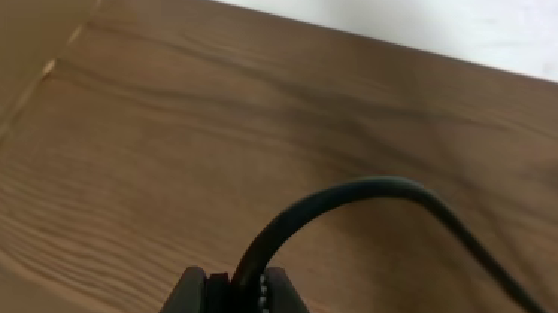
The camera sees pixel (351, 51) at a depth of 512 millimeters.
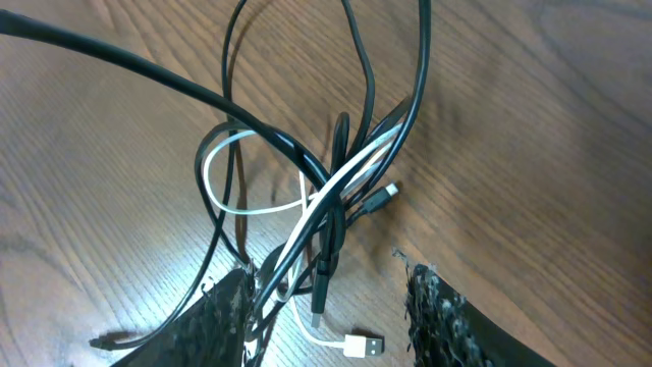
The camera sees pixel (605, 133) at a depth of 238 millimeters.
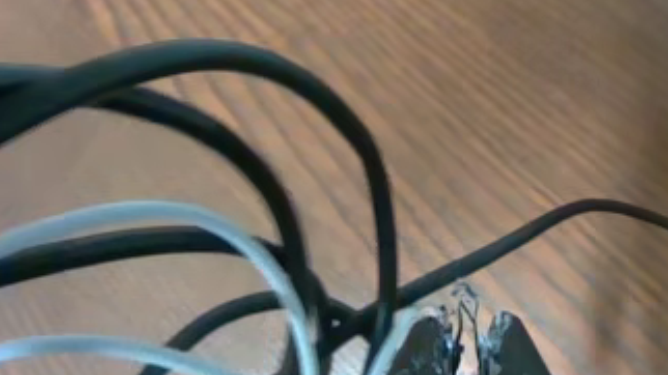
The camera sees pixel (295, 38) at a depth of 377 millimeters.
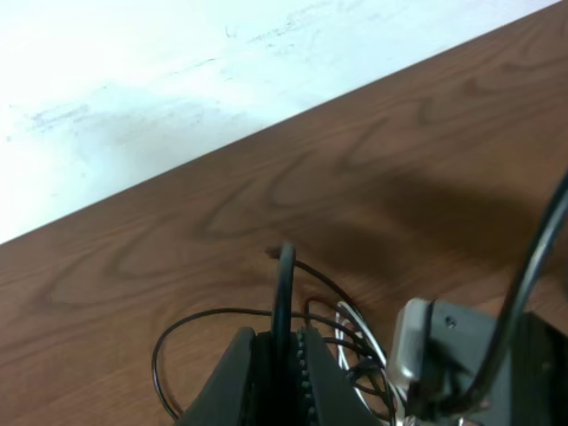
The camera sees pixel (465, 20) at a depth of 550 millimeters.
